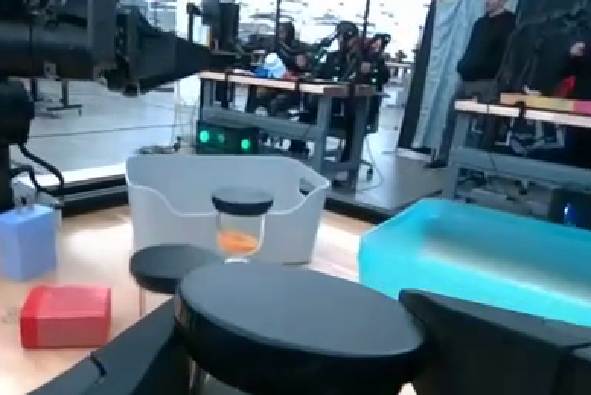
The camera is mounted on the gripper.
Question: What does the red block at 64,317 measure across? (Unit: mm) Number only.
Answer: 58

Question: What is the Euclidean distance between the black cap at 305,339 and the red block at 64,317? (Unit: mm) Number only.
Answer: 291

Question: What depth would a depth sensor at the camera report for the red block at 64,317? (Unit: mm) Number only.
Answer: 330

